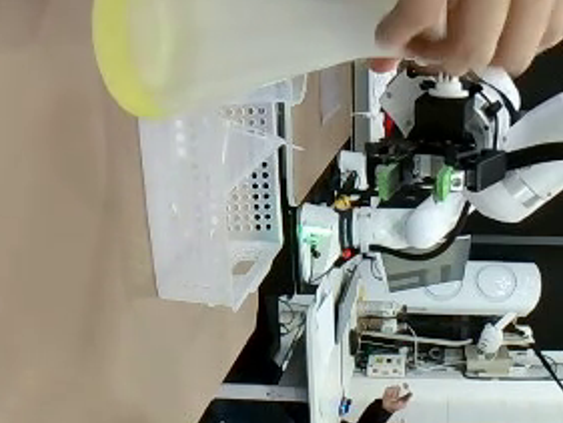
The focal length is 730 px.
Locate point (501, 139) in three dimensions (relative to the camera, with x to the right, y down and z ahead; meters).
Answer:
(0.238, -0.083, 0.769)

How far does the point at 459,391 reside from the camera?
4841 millimetres

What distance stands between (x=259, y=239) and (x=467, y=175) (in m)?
0.297

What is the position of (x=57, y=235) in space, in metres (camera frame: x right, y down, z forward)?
(-0.152, 0.013, 0.477)

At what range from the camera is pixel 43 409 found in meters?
0.444

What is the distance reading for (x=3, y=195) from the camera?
41.3cm

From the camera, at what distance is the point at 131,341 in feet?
1.947

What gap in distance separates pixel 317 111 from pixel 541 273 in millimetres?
3273

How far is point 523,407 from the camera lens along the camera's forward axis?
4599 mm

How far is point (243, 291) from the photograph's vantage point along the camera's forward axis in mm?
672

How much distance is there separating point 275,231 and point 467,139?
0.844 ft

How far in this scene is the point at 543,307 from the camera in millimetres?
4975

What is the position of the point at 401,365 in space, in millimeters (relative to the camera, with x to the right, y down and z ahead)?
(853, 1102, 5059)

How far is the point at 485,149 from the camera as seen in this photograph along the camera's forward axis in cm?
71.2

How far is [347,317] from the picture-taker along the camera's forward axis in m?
2.535

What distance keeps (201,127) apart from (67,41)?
150 mm
